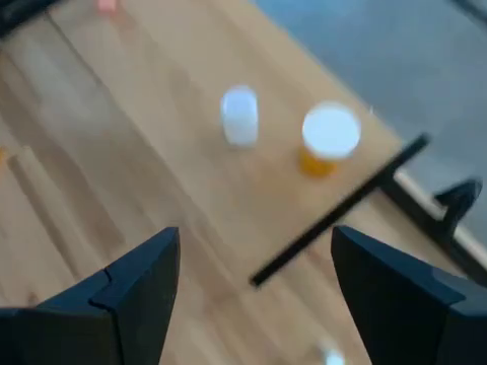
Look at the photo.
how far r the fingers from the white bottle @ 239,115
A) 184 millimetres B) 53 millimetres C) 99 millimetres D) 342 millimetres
A)
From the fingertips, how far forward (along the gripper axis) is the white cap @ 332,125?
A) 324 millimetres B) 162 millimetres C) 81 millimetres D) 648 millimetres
B)
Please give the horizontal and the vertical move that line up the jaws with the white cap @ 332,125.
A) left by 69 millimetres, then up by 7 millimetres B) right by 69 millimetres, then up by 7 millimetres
B)
